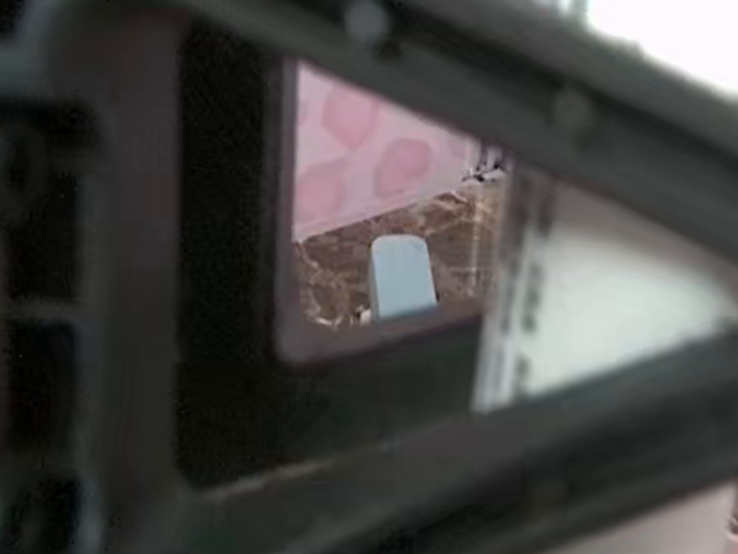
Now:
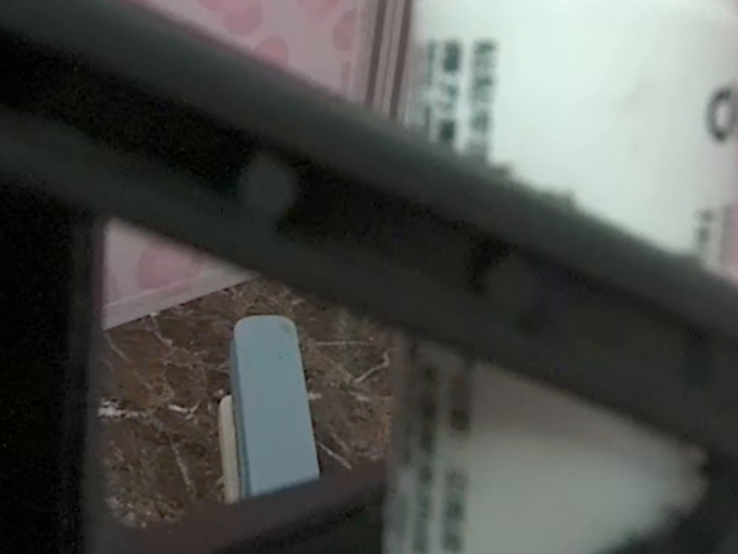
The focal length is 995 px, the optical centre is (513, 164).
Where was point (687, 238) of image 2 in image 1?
moved
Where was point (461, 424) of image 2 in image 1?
moved
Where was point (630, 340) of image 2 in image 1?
moved
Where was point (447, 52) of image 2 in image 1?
moved
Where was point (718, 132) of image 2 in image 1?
moved
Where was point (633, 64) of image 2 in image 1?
moved
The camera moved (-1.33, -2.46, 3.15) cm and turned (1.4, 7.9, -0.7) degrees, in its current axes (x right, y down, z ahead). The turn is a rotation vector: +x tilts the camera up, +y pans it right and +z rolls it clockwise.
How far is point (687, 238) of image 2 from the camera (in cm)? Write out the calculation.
In image 1: it moved, so can't triangulate
Depth ≈ 6.8 cm
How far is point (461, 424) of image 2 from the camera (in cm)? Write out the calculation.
In image 1: it moved, so can't triangulate
Depth ≈ 6.7 cm
